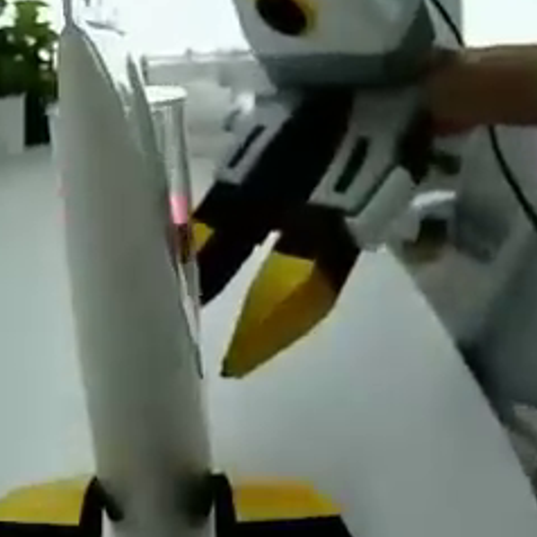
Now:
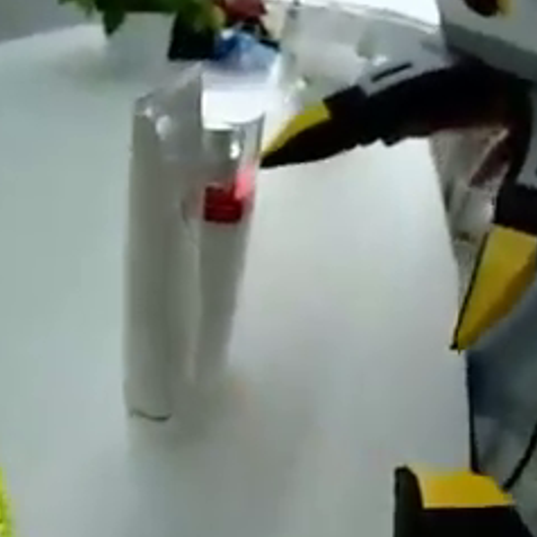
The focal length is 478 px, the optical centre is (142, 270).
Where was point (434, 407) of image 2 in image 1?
[453, 427]
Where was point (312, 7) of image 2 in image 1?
[162, 65]
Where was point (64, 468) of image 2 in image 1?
out of view
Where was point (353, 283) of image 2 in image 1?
hidden
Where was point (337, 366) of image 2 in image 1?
[326, 424]
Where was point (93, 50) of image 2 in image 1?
out of view
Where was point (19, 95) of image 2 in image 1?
out of view
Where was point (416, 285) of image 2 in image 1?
[370, 301]
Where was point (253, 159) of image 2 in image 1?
moved
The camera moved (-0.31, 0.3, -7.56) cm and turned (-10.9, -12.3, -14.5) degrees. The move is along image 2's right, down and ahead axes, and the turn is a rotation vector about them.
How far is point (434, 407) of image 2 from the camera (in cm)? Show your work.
Same point in image 1: (453, 427)
Lens distortion: too large to triangulate
Depth by eye ≈ 26.3 cm
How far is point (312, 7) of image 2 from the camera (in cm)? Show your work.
Same point in image 1: (162, 65)
Lens distortion: too large to triangulate
Depth by eye ≈ 144.9 cm
